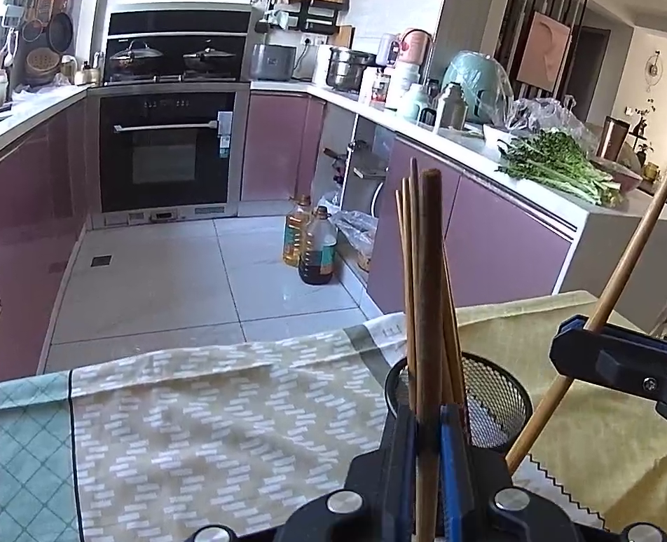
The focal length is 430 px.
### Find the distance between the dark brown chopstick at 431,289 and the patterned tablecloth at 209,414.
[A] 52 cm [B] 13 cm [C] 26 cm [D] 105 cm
C

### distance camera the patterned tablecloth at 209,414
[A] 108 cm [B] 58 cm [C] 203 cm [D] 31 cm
D

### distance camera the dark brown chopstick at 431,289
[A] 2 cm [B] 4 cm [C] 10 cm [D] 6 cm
C

